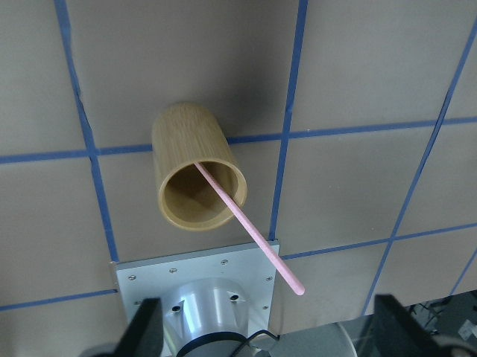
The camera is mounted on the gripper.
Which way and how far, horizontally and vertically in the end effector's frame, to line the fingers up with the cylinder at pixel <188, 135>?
left by 6.2 centimetres / up by 8.3 centimetres

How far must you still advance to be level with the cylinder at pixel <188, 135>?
17.9 centimetres

